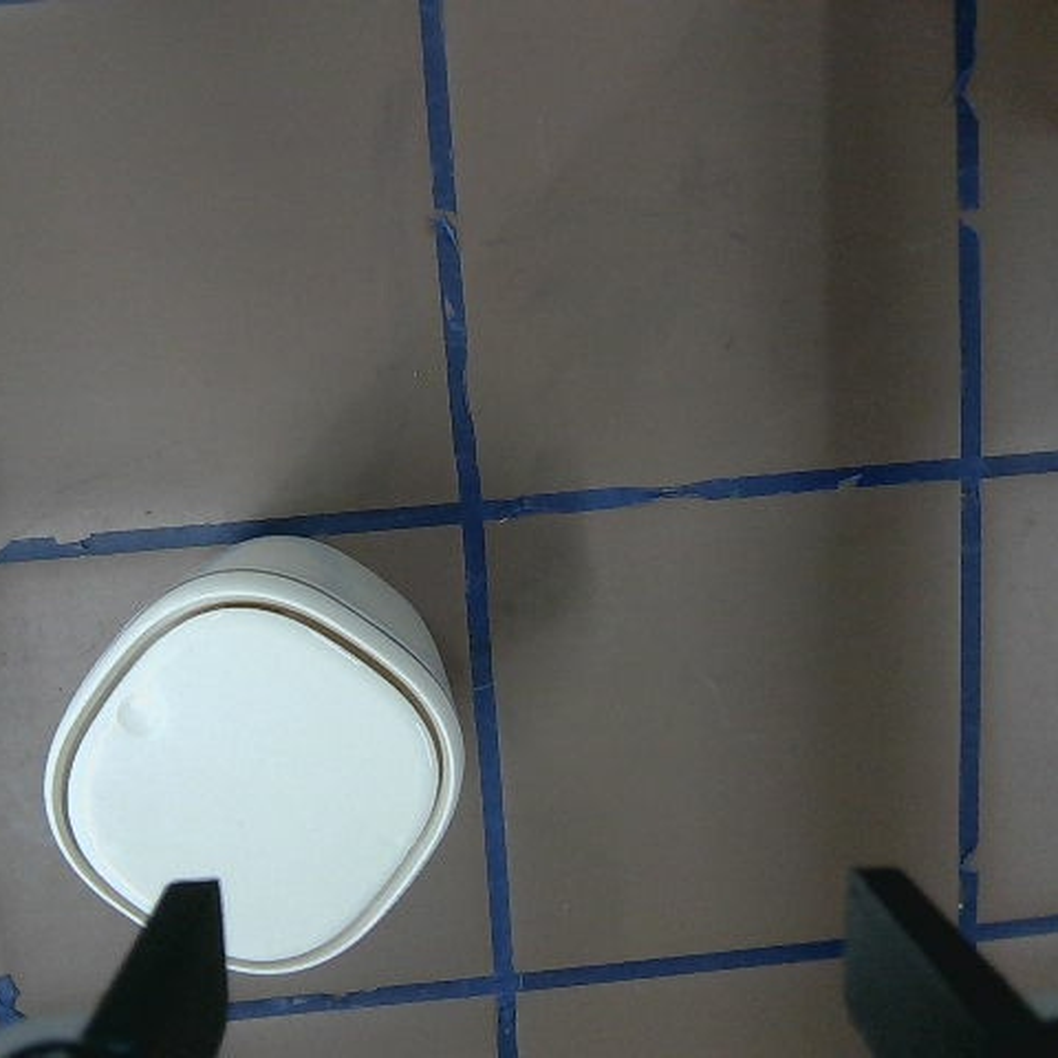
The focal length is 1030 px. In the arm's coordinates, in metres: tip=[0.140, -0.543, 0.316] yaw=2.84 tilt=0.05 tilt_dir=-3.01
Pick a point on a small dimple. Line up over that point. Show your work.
Small dimple: at (139, 708)
Spot straight below the gripper: (446, 593)
Error right in the image ≈ -0.107 m
Error up in the image ≈ -0.016 m
Image right, in the arm's axes = (cos(yaw), sin(yaw)) = (cos(2.84), sin(2.84)) = (-0.955, 0.297)
Image up, in the arm's axes = (-sin(yaw), cos(yaw)) = (-0.297, -0.955)
Move = error right * image right + error up * image up = -0.107 * (-0.955, 0.297) + (-0.016) * (-0.297, -0.955) = (0.107, -0.016) m
Target = tip + move = (0.140, -0.543) + (0.107, -0.016) = (0.247, -0.559) m
Length of the move = sqrt(0.107^2 + (-0.016)^2) = 0.108 m
Lined up to begin with (within 0.02 m)? 0.108 >= 0.02, so no
